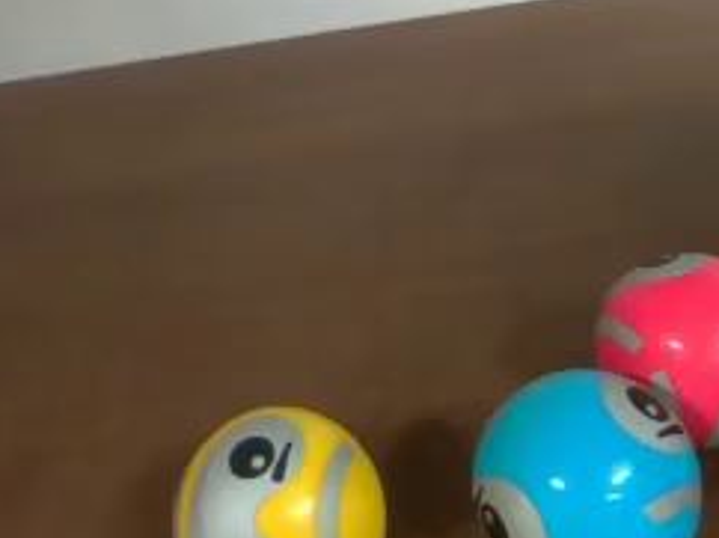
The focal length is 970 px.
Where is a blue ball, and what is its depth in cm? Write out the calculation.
Location: (583, 491)
Opposite edges: (473, 485), (699, 485)
Size in the image = 699 - 473 = 226 px
Actual size: about 5.6 cm
Distance = focal length * actual size / size in the image = 970 * 5.6 / 226 = 24.0 cm
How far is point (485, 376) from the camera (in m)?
0.34
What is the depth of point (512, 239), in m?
0.41
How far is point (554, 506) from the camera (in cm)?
23.4
